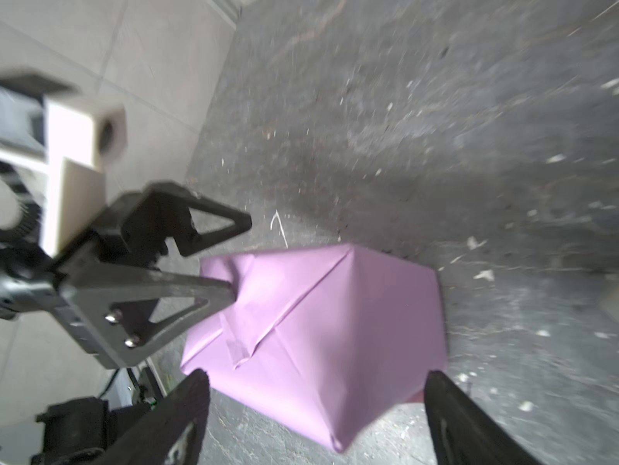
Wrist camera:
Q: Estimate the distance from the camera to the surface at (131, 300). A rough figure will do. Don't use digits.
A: Fifteen centimetres
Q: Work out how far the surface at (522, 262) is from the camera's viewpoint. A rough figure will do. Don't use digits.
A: Eighteen centimetres
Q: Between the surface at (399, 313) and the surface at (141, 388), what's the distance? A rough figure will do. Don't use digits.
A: Fifty-four centimetres
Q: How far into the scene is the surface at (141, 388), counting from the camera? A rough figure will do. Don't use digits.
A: Forty-eight centimetres
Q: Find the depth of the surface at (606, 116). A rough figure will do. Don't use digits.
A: Sixteen centimetres
